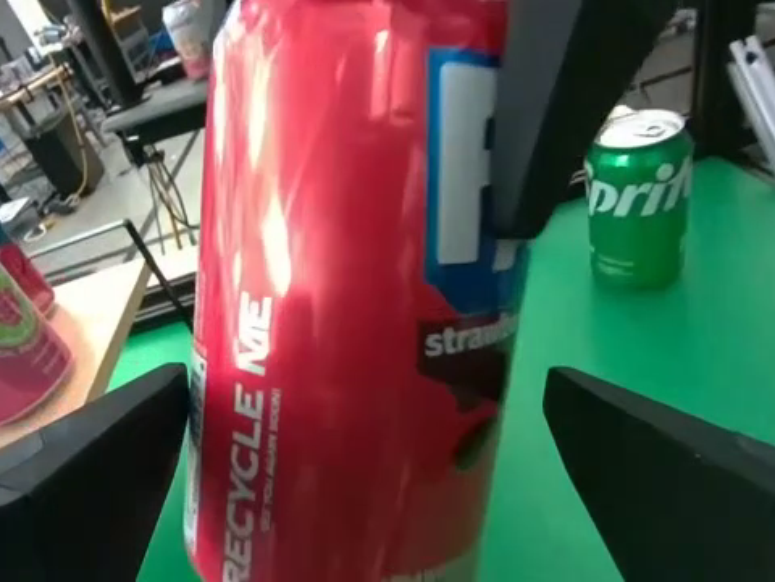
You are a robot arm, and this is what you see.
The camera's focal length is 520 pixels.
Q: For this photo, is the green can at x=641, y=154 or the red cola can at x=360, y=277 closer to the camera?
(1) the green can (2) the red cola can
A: 2
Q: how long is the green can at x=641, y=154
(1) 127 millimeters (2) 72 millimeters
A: 1
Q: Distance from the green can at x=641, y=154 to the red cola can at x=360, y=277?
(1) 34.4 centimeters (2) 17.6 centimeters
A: 1
